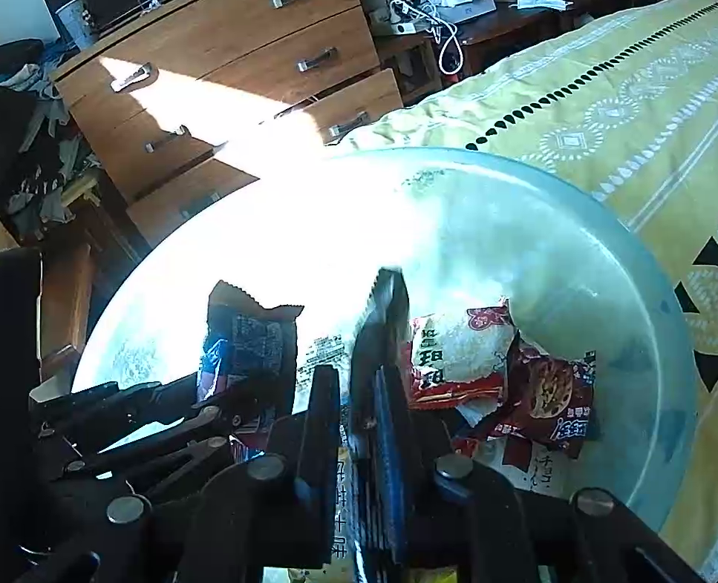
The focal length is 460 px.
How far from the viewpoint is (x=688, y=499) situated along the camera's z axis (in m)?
0.208

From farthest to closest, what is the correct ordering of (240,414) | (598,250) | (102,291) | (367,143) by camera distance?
(102,291) → (367,143) → (598,250) → (240,414)

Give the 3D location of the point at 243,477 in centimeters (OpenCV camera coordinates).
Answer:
(-2.1, 3.4, 7.7)

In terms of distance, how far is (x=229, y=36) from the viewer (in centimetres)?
90.3

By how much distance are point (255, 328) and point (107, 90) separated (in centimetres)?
93.3

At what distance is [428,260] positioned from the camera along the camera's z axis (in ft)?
1.336

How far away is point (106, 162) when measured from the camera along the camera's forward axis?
3.014 feet

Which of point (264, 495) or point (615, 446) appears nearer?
point (264, 495)

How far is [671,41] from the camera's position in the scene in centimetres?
58.3

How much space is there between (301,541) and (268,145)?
1.104 m

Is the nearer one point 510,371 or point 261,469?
point 261,469

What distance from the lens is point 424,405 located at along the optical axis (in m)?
0.279

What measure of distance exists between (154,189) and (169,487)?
1.029m

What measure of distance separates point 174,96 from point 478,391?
38.05 inches

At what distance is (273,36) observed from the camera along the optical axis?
94.9cm

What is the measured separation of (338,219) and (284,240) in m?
0.047

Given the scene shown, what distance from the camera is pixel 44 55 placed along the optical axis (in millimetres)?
885

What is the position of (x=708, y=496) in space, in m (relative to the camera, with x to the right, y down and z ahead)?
(0.220, 0.134, 0.203)

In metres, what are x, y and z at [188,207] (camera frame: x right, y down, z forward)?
(-0.412, -0.201, 1.041)

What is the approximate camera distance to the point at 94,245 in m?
0.908

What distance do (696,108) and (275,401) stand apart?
61.5 cm

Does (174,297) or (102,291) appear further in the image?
(102,291)

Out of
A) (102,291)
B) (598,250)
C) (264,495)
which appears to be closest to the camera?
(264,495)
